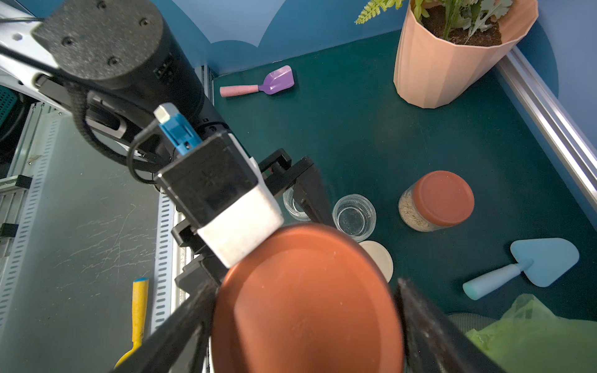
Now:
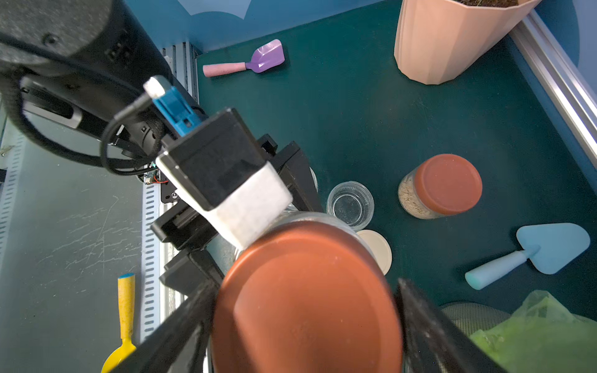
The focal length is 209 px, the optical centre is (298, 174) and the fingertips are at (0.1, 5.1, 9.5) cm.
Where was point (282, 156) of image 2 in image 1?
[295, 171]
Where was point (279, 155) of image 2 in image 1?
[292, 170]
